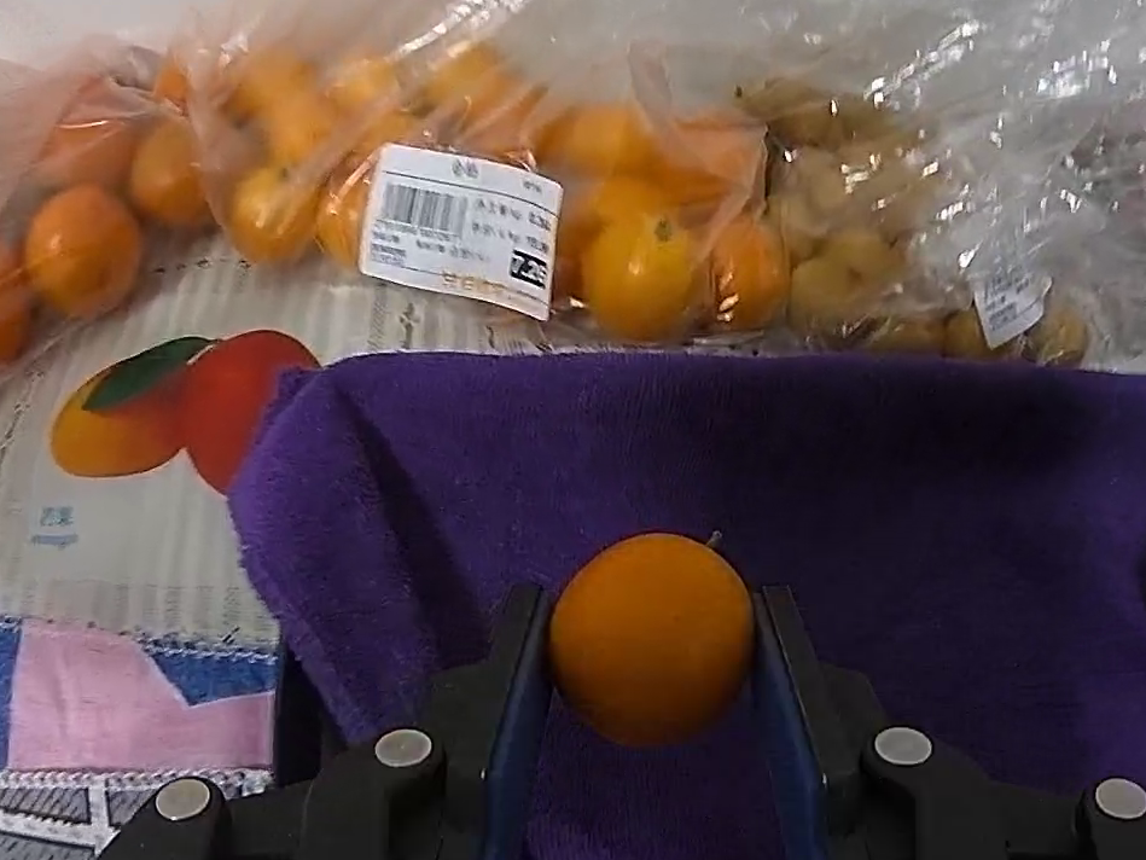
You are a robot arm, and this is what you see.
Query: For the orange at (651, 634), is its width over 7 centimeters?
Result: Nope.
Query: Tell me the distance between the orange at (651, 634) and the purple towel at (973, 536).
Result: 12.0 centimeters.
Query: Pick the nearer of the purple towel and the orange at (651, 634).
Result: The orange.
